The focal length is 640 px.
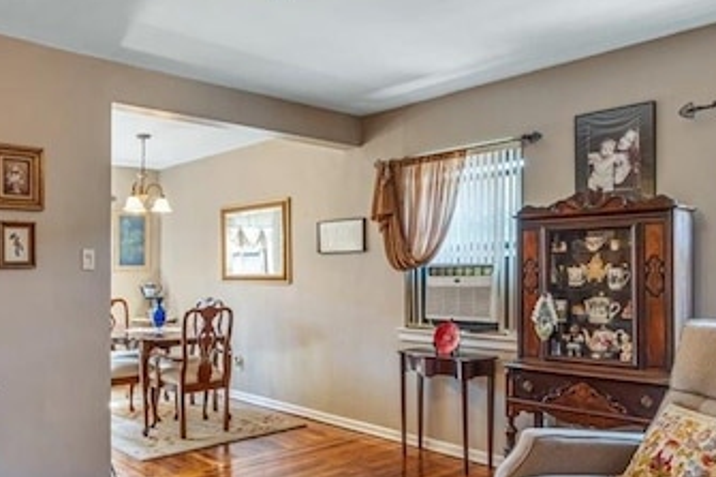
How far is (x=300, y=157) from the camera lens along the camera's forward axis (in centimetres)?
555

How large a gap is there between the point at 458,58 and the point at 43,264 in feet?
8.58

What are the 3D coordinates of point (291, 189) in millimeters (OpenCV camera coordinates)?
(-601, -424, 5627)

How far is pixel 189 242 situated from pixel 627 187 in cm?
453

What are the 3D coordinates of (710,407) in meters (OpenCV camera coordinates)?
(1.28, 0.63, 2.49)

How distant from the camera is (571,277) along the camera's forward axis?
3.63 meters

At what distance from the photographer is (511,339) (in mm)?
4130

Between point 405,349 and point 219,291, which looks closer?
point 405,349

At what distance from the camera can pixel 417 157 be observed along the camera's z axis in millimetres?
4630

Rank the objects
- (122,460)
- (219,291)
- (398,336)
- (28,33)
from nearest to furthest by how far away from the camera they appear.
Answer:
(28,33), (122,460), (398,336), (219,291)

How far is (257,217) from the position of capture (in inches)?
233

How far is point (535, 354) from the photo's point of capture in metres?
3.66

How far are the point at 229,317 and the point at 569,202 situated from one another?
2.63 m

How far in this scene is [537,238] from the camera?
3.70 metres

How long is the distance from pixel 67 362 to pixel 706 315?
3305mm

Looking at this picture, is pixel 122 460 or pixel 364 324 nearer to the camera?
pixel 122 460

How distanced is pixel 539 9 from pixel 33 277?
9.35ft

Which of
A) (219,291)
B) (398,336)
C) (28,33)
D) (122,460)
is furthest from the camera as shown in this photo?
(219,291)

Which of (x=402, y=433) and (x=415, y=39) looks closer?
(x=415, y=39)

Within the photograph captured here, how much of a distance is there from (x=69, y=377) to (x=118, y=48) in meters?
1.80

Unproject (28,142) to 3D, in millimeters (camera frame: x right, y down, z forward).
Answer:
(-1726, -503, 3196)

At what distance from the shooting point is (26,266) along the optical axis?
10.3 ft

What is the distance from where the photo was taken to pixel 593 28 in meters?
3.49
